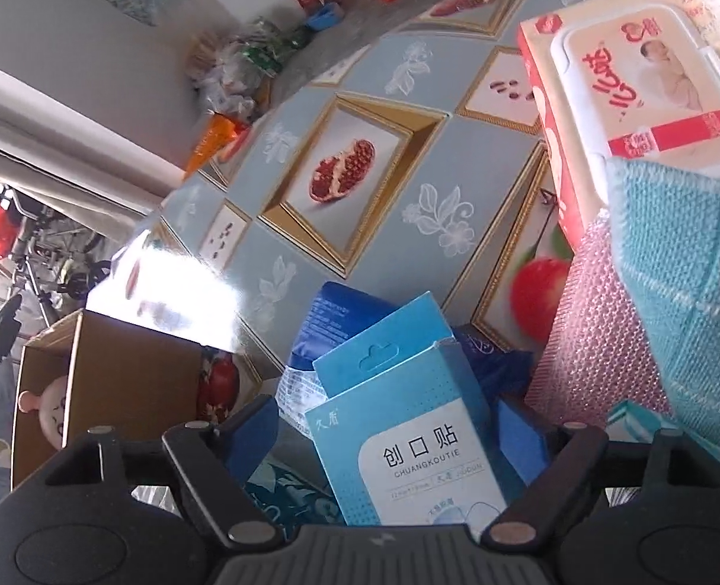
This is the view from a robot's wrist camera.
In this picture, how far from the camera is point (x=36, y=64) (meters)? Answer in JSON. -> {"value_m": 1.133}
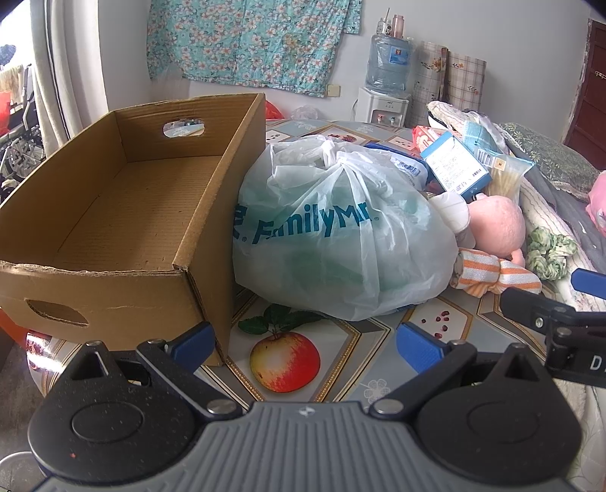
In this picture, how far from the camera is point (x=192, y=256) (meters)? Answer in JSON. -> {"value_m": 0.140}
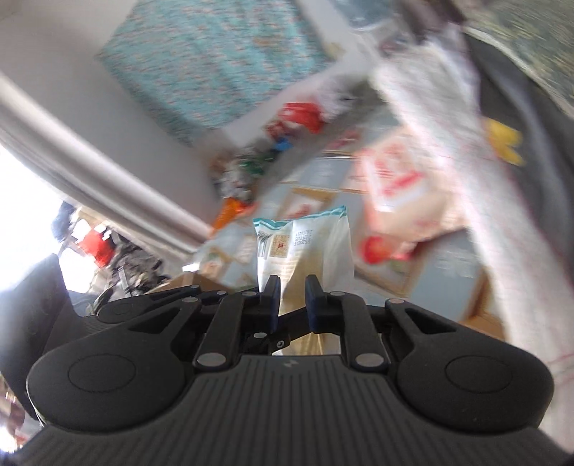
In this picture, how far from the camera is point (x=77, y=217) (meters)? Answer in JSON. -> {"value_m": 2.088}
